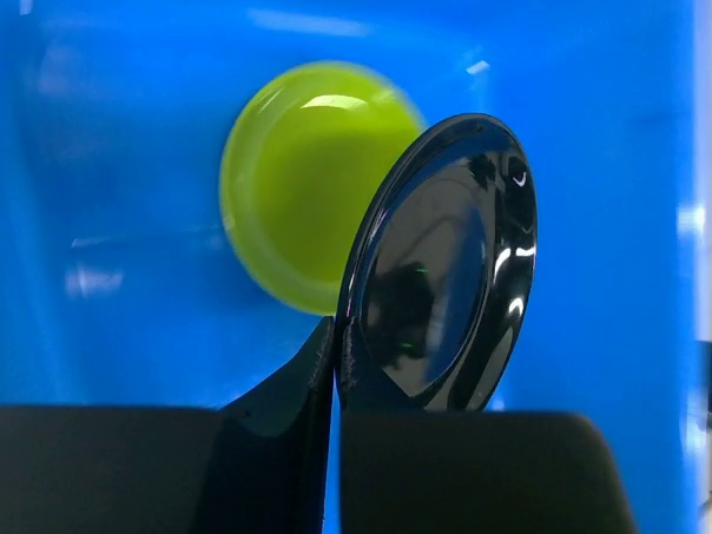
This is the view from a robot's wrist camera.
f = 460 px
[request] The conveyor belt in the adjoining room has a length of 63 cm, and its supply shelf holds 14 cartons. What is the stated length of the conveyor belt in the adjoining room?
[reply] 63 cm
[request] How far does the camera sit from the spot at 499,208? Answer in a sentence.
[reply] Looking through the camera, the spot at 499,208 is about 21.7 centimeters away.
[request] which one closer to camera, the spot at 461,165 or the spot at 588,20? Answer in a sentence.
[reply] Of the spot at 588,20 and the spot at 461,165, the one nearer the lens is the spot at 461,165.
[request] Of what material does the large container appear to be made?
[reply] Smooth, glossy plastic
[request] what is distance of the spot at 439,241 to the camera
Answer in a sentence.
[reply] The image puts the spot at 439,241 at a depth of 19.3 centimeters.
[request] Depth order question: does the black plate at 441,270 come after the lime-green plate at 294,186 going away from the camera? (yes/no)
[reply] No
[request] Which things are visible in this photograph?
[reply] Black plate, lime-green plate, blue bin, dark gripper fingers
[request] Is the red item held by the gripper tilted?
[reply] The item held by the gripper is tilted, but it is black rather than red.
